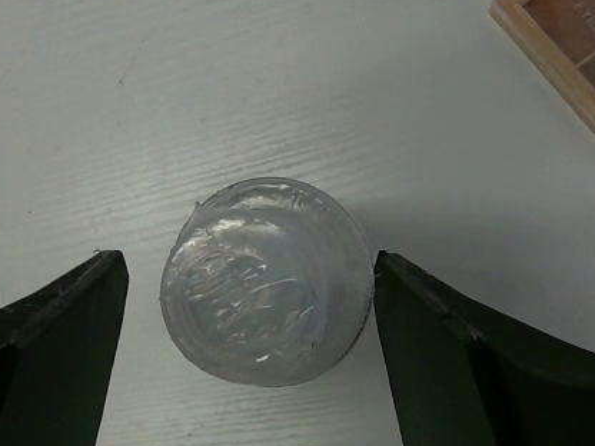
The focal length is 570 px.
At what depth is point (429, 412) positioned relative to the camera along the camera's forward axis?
4.12 inches

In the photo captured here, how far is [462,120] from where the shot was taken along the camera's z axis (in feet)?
0.637

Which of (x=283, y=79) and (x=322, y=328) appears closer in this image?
(x=322, y=328)

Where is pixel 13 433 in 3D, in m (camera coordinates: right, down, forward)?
(-0.042, 0.032, 0.082)

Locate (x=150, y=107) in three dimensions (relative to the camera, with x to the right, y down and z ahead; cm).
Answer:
(-5.5, -4.3, 20.6)

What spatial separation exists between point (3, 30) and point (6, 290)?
105mm

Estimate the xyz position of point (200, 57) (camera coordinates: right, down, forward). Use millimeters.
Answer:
(-36, -62, 204)

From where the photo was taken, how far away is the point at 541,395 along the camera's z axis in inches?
2.52

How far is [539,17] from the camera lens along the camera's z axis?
187 mm

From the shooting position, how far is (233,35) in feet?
0.665

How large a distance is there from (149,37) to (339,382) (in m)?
0.144

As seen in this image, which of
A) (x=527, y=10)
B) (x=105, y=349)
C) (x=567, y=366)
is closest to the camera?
(x=567, y=366)

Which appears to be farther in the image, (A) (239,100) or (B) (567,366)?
(A) (239,100)

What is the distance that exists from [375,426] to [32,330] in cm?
13.8

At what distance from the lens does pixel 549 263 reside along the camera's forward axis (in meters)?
0.191

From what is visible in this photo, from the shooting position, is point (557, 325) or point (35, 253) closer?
point (557, 325)

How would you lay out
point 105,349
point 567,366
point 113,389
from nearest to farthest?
point 567,366 → point 105,349 → point 113,389

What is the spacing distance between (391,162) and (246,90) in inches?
2.27

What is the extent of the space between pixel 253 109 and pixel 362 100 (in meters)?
0.039

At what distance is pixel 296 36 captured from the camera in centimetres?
20.0

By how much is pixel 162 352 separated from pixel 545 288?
0.438 feet

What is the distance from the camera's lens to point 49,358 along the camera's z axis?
9.5cm

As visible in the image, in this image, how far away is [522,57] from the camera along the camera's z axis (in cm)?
19.2
